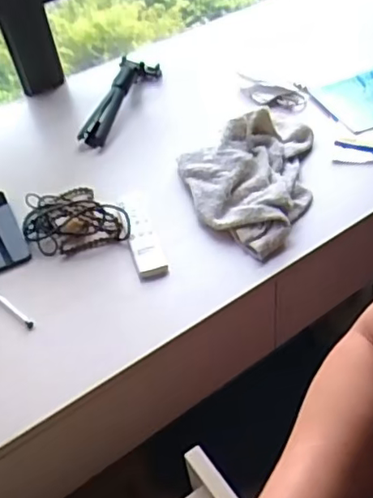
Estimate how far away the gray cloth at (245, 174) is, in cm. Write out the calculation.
Edge pixels: (259, 107), (259, 261)
True size ≈ 22.4 cm
Apparent size = 261 − 107 = 154 px
Focal length ≈ 570 px
Depth = focal length × true size / apparent size = 570 × 22.4 / 154 = 82.9 cm
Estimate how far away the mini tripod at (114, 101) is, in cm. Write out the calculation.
Edge pixels: (143, 61), (94, 148)
True size ≈ 17.5 cm
Apparent size = √((143 − 94)² + (148 − 61)²) = 100 px
Depth = focal length × true size / apparent size = 570 × 17.5 / 100 = 99.8 cm
